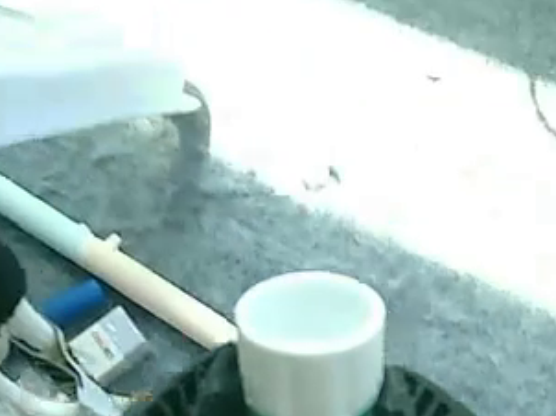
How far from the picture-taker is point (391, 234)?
0.31 m

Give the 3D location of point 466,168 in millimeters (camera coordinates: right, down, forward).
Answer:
(73, -15, 317)

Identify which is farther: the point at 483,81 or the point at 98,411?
the point at 483,81

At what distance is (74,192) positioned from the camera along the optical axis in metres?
0.32

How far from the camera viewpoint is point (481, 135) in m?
0.32

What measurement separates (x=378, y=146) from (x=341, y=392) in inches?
8.49

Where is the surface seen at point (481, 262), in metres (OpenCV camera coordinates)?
(0.076, 0.020, 0.305)

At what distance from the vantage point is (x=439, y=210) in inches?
12.26

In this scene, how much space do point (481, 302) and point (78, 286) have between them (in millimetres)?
145

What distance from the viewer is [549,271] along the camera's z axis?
304 millimetres

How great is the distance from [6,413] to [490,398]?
0.16 meters

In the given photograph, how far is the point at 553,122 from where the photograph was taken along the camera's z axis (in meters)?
0.32

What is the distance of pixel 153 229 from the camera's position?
0.31m

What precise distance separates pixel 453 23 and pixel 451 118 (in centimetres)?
4.3

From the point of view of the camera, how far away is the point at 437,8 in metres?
0.34

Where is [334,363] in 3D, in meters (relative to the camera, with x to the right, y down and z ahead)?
(0.007, 0.021, 0.110)

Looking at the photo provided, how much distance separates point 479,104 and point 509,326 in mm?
89

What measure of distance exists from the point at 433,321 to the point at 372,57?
0.11 metres

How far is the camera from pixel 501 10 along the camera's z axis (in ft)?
1.11
